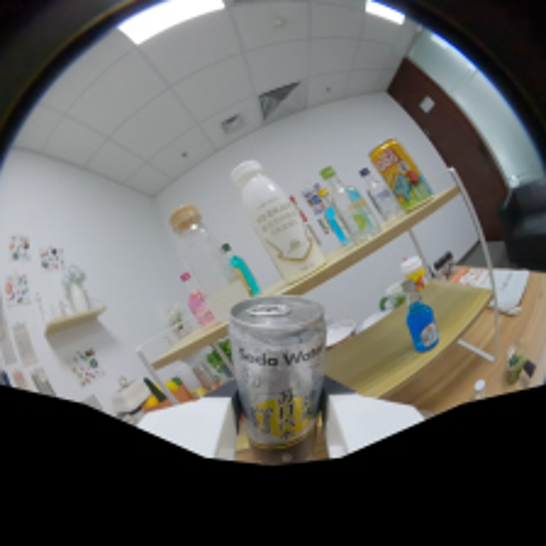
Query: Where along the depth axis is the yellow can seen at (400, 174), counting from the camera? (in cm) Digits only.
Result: 20.3
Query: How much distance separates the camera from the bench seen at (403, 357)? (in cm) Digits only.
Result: 23.8
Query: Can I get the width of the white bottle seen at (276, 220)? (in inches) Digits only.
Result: 1.9
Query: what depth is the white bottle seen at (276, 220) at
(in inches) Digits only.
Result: 8.4
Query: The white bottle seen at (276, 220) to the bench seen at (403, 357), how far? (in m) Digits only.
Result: 0.246
